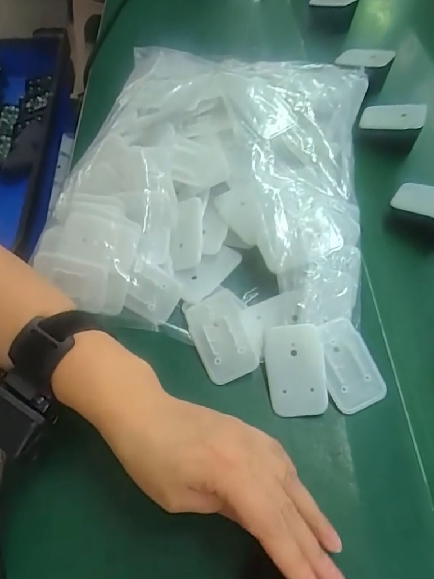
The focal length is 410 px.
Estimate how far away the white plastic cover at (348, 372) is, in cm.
31.5
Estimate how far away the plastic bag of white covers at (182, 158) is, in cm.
38.1
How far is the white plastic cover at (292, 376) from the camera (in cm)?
31.5
